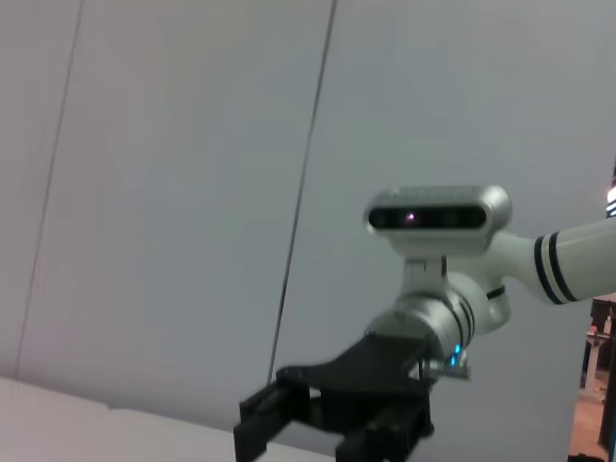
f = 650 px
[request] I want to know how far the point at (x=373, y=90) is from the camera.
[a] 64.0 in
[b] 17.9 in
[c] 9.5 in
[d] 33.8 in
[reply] d
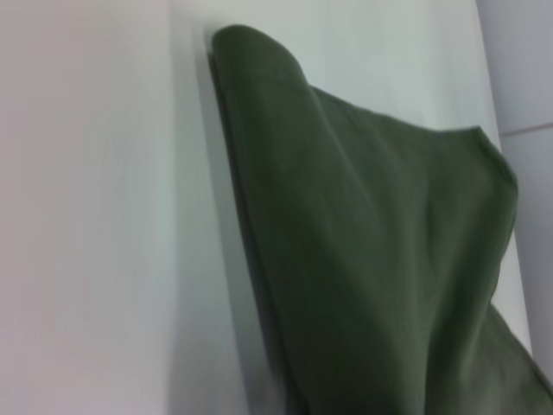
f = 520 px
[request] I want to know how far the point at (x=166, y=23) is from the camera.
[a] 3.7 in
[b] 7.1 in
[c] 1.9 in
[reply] b
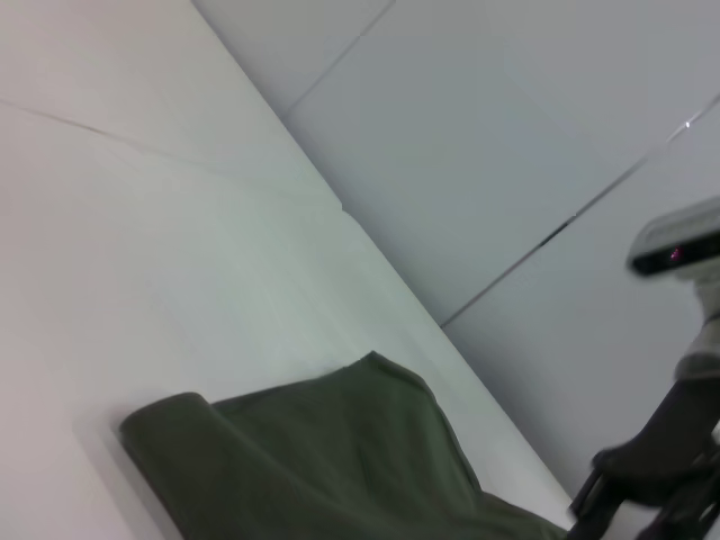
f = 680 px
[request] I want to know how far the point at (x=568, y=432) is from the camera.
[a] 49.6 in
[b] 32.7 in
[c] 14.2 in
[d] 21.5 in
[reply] b
